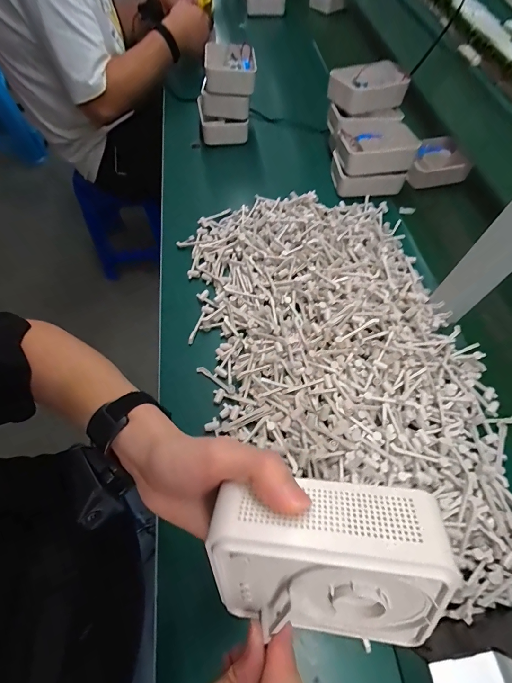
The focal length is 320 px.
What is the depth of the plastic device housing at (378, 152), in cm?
59.3
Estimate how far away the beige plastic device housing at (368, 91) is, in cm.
61.7
